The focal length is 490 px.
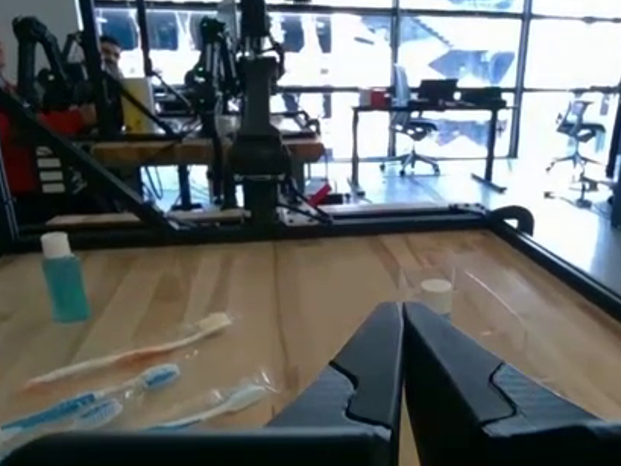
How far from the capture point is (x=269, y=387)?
0.40m

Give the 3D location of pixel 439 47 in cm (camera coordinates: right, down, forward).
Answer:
(119.7, -171.3, 446.8)

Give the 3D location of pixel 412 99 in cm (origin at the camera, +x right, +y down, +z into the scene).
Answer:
(86.7, -113.2, 412.1)

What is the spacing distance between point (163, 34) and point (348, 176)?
5.985ft

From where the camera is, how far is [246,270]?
0.64 m

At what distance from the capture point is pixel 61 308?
519mm

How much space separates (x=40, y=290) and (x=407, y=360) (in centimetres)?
61.4

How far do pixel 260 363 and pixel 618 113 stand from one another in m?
4.29

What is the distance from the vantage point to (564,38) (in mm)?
4458

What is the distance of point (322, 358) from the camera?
43.9 centimetres

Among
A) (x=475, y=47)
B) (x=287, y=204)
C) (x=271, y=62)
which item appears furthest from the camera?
(x=475, y=47)

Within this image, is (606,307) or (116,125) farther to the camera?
(116,125)

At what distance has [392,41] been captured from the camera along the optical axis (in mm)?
4374

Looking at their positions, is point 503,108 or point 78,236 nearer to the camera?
point 78,236

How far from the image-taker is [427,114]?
441.7 centimetres

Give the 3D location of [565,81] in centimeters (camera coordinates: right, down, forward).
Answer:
(247.2, -147.7, 454.3)

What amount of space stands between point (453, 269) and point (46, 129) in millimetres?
563

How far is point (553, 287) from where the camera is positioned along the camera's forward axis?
0.56 metres

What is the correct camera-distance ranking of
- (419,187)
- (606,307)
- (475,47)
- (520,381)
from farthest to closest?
1. (475,47)
2. (419,187)
3. (606,307)
4. (520,381)

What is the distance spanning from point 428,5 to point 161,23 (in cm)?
229.8

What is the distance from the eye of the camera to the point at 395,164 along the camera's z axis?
454.0 cm

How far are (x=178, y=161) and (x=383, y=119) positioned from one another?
10.075 feet
